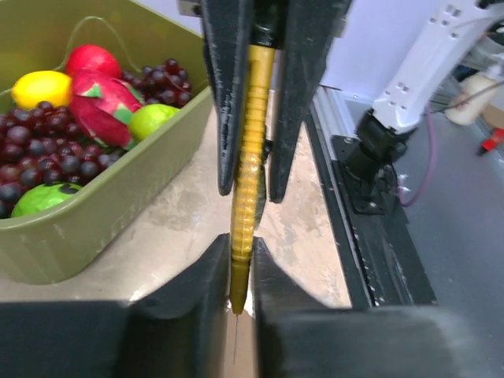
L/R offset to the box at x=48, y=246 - 172 millimetres to the left
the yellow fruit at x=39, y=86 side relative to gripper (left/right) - left
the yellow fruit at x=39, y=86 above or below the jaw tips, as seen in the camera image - above
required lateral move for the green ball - left
